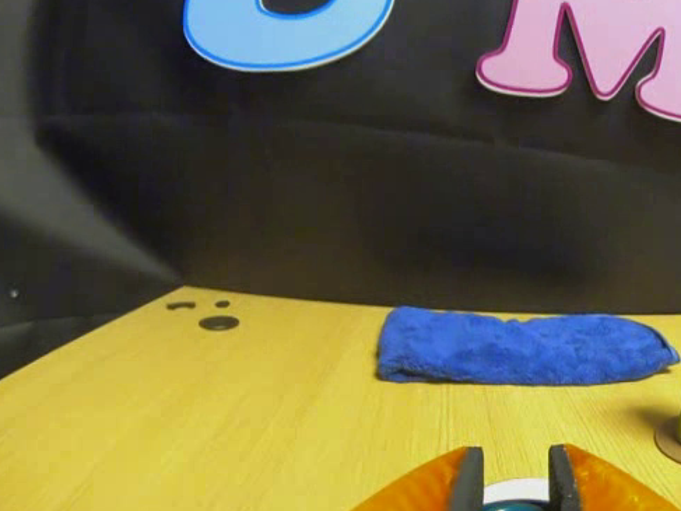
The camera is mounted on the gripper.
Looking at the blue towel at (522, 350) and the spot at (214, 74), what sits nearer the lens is the blue towel at (522, 350).
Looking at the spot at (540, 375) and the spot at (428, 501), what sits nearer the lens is the spot at (428, 501).
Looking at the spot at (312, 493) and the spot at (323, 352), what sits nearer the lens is the spot at (312, 493).
